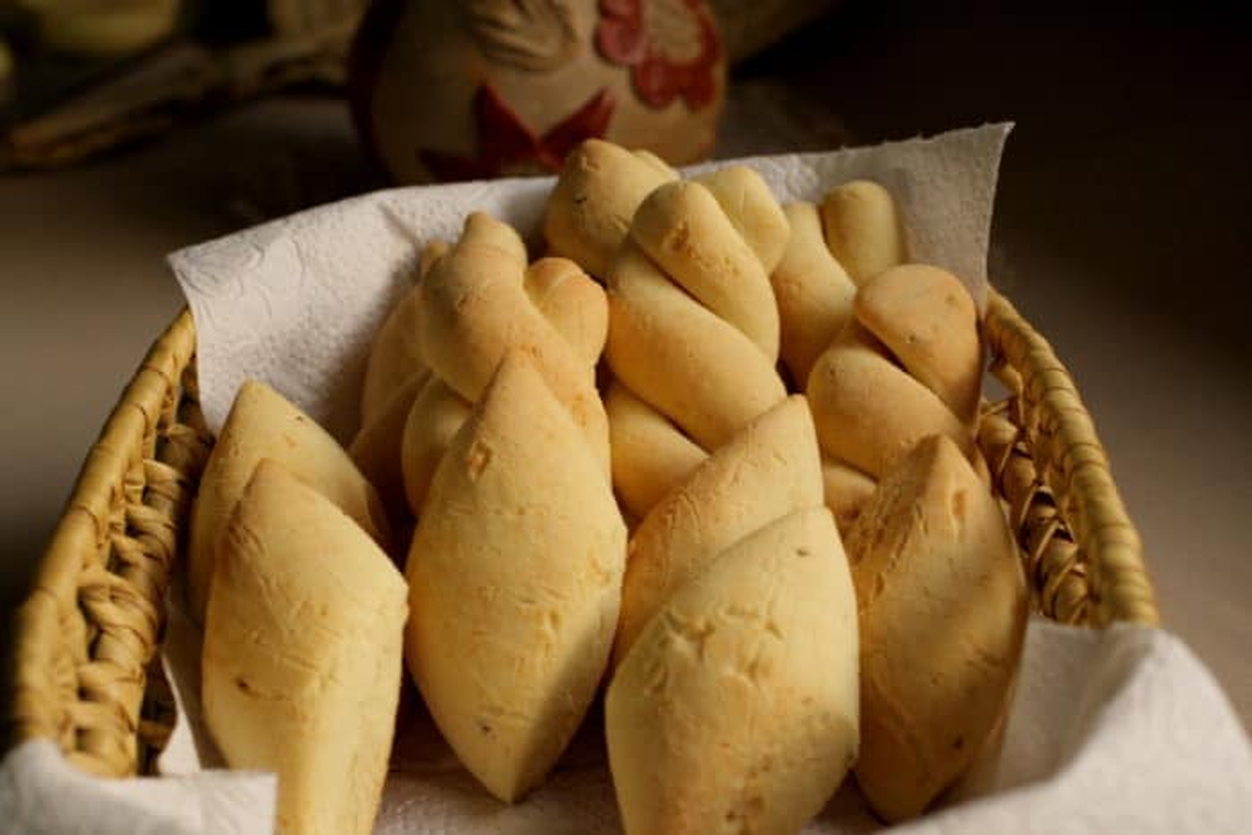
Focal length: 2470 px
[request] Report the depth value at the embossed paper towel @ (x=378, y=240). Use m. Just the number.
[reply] 0.637
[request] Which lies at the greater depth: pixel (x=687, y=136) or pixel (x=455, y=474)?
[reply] pixel (x=687, y=136)
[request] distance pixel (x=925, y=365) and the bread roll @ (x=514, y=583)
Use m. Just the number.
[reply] 0.122
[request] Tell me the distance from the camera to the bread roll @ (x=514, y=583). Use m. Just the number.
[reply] 0.508
